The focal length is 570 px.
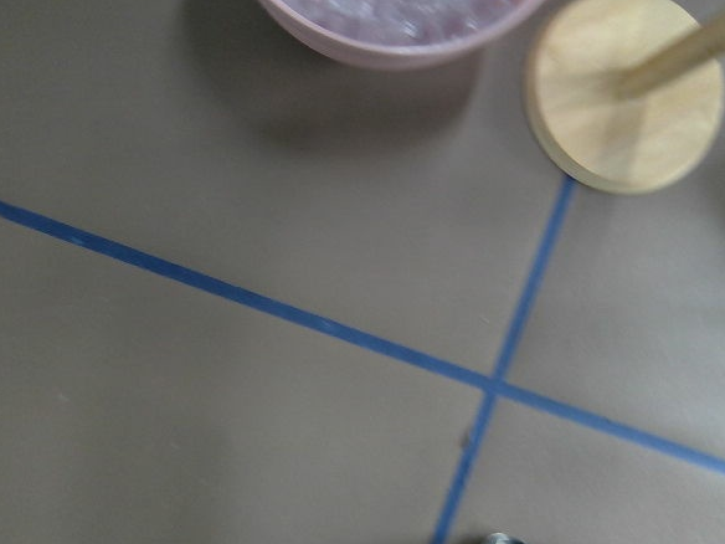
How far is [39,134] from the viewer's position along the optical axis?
1.167ft

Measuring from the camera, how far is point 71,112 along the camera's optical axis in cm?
35.9

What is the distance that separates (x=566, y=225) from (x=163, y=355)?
284mm

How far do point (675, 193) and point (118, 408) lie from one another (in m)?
0.41

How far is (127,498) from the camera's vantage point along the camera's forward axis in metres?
0.35

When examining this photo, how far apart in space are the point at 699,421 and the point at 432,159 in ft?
0.88

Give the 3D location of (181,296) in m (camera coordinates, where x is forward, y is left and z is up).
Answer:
(0.362, 0.113, -0.015)

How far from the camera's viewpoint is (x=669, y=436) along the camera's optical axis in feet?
1.32

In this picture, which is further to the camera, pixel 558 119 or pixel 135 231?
pixel 558 119

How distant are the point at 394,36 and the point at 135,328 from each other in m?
0.23

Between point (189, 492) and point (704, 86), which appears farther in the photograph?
point (704, 86)

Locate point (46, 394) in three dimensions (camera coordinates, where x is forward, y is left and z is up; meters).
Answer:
(0.347, 0.190, -0.074)

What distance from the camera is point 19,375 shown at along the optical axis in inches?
13.61

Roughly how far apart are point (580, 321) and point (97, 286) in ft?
1.05

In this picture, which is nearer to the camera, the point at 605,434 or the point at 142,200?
the point at 142,200

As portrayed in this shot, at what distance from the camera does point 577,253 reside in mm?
401

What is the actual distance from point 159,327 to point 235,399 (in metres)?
0.07

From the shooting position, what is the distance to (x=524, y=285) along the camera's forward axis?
39.4 cm

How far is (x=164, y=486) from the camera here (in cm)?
35.4

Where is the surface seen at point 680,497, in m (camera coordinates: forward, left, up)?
(0.403, -0.226, -0.160)

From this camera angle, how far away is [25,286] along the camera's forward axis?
0.35 m
